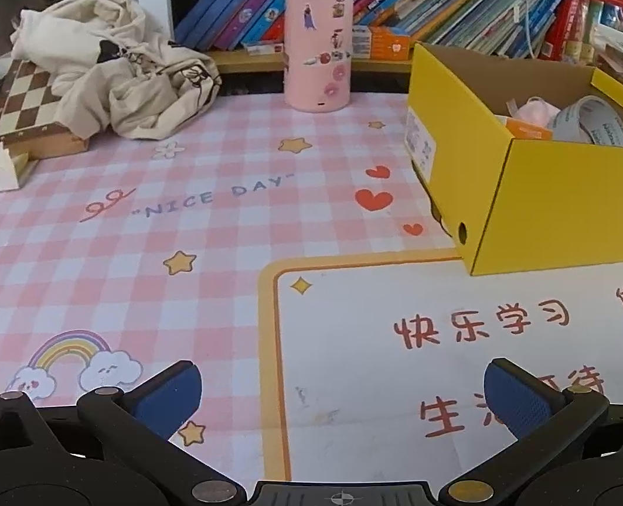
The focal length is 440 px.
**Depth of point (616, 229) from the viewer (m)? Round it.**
It's 0.30 meters away.

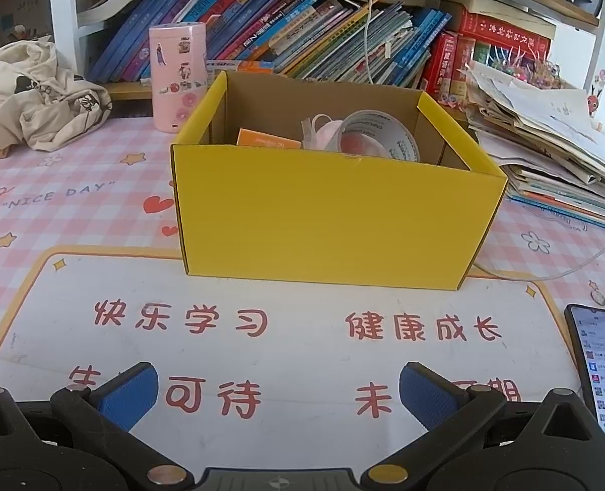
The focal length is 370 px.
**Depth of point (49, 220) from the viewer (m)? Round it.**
It's 0.35 meters away.

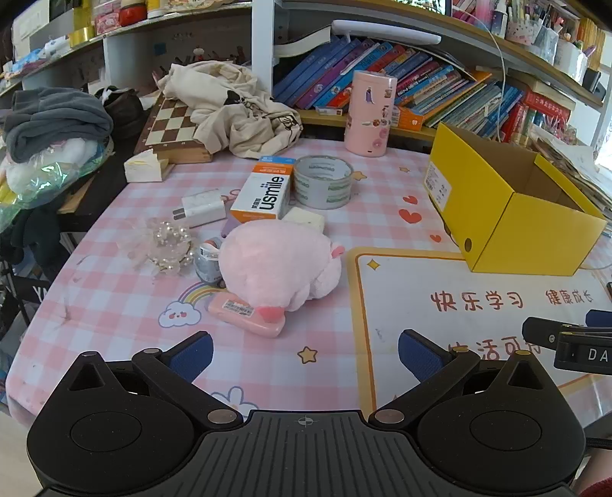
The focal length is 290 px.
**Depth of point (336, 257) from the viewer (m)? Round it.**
It's 0.25 meters away.

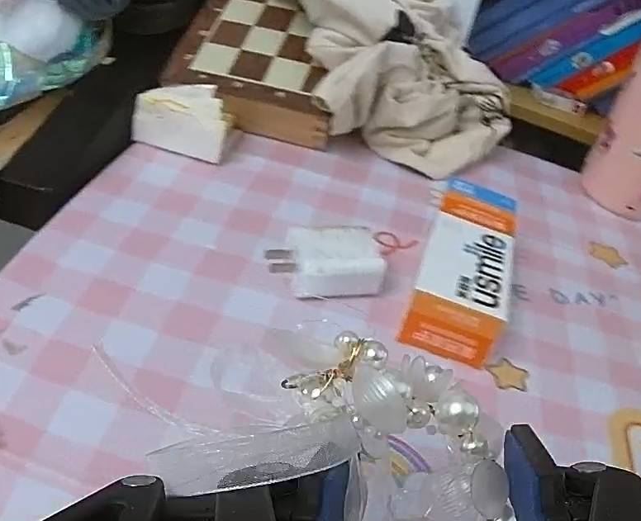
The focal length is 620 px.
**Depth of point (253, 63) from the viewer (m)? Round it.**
It's 0.50 meters away.

